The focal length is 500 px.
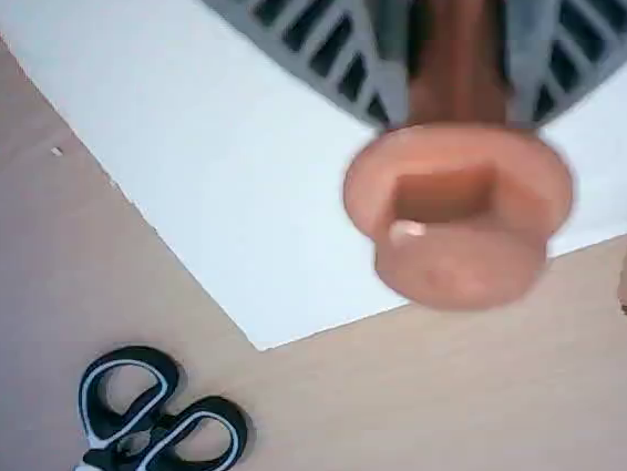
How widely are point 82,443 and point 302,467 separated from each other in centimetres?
12.5

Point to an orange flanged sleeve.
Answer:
(459, 218)

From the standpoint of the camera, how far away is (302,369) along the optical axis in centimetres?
27.8

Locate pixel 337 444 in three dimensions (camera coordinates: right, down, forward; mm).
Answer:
(14, 119, 289)

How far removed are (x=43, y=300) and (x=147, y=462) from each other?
102 mm

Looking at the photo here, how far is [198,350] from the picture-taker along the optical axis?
27.7 centimetres

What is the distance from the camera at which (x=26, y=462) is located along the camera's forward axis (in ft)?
0.937

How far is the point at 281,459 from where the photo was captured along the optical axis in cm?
28.9

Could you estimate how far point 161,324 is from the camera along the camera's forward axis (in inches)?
10.82

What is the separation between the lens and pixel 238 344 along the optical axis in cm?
27.8

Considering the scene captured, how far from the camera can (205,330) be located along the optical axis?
10.86 inches

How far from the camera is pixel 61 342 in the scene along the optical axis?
0.912ft

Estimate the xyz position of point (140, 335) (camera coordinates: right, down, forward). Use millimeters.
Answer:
(-94, 54, 276)
